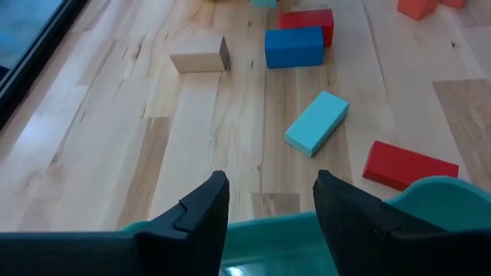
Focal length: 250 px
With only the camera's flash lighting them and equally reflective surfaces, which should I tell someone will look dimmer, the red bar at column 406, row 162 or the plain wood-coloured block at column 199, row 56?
the plain wood-coloured block

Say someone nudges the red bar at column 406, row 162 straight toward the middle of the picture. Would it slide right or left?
left

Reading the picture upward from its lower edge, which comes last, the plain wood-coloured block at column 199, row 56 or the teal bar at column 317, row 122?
the plain wood-coloured block

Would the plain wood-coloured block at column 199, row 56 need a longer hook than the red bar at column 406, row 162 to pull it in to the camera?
yes

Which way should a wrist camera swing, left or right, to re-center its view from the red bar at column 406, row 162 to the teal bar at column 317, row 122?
left

